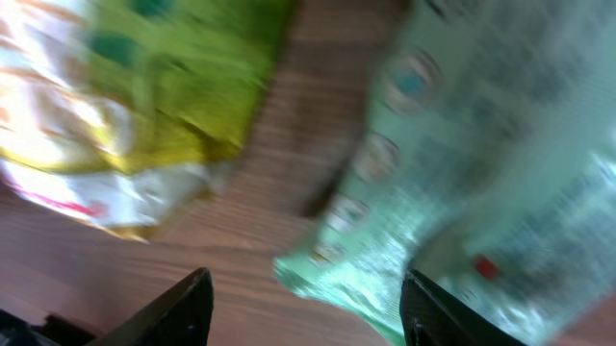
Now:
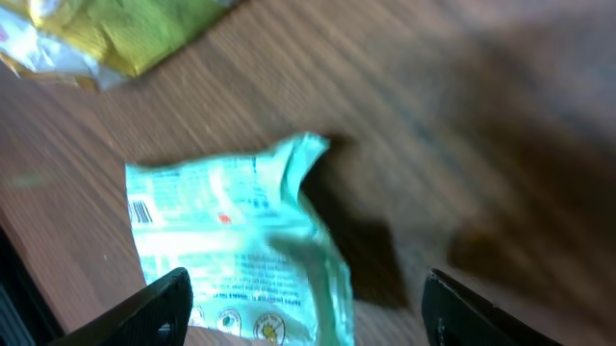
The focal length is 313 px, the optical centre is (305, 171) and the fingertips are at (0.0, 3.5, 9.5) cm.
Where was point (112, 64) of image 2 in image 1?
[215, 156]
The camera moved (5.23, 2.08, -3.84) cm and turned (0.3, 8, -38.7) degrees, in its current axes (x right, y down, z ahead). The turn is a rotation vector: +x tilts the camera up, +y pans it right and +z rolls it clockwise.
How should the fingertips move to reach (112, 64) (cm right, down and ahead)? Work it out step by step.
In image 1: (215, 156)
Lens distortion: small
Corrected for the turn = (215, 156) rotated by (-0.3, -8, 38.7) degrees = (199, 87)
Parallax in x = 199 - 112 = 87 px
Pixels from centre = 199 - 305 = -106 px
Depth = (focal length * move right - pixels from centre * move ahead) / parallax = (313 * 5.23 - (-106) * (-3.84)) / 87 = (1636.99 - 407.04) / 87 = 1229.95 / 87 = 14.1 cm
Right of the camera = (x - centre x) * depth / focal length = (112 - 305) * 14.1 / 313 = -8.7 cm
Down from the camera = (y - centre y) * depth / focal length = (64 - 171) * 14.1 / 313 = -4.8 cm
Offset = (right, down, depth) - fingertips = (-8.7, -4.8, 14.1) - (0.0, 3.5, 9.5) = (-8.7, -8.3, 4.6) cm
Between the fingers? no
